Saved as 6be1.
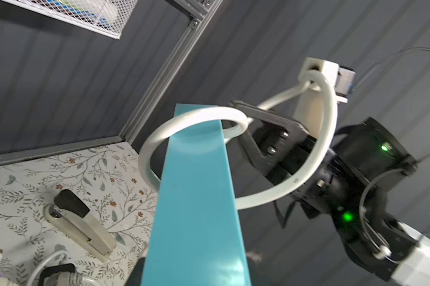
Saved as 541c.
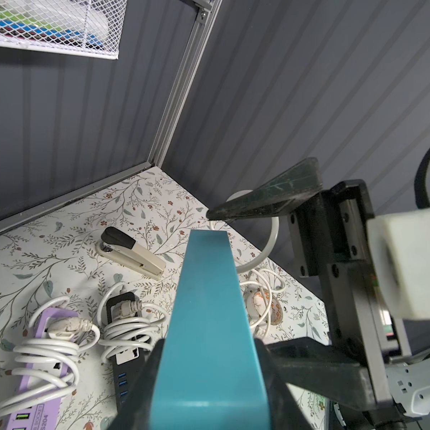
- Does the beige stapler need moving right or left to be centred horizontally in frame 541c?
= right
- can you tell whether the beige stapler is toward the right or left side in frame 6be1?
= left
